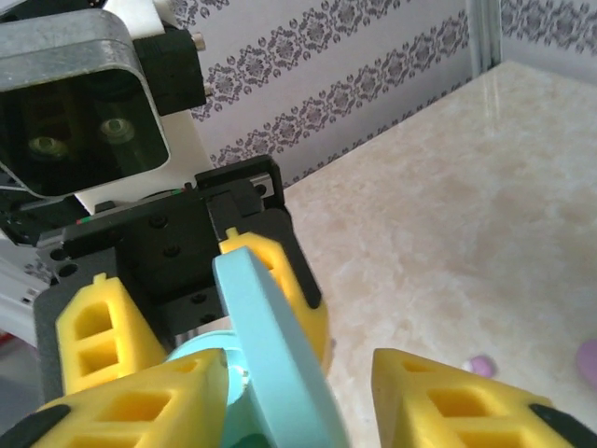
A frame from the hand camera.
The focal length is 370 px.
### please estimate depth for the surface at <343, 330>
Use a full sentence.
Along the camera's viewing axis, the surface at <343, 330> is 45.0 centimetres out.

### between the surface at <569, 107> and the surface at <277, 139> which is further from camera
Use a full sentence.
In terms of distance to the camera, between the surface at <569, 107> and the surface at <277, 139> the larger belongs to the surface at <277, 139>.

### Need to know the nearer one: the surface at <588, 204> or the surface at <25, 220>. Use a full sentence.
Between the surface at <588, 204> and the surface at <25, 220>, the one closer to the camera is the surface at <25, 220>.

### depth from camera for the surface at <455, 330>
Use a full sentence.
The z-distance from the camera to the surface at <455, 330> is 39.3 centimetres.

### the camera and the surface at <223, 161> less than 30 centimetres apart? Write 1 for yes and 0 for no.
0

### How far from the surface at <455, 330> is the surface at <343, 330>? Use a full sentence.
Measured point to point, the surface at <343, 330> and the surface at <455, 330> are 12.8 centimetres apart.

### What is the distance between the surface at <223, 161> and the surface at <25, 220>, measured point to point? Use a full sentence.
The real-world distance between the surface at <223, 161> and the surface at <25, 220> is approximately 51.6 centimetres.

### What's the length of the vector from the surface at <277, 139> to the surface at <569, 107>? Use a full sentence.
Measured point to point, the surface at <277, 139> and the surface at <569, 107> are 48.0 centimetres apart.

